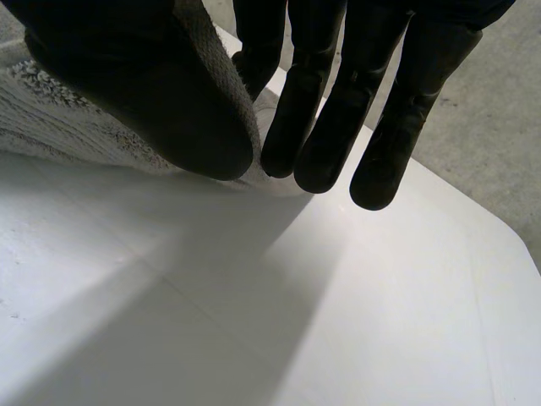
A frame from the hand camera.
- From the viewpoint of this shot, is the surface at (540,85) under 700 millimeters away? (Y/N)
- Y.
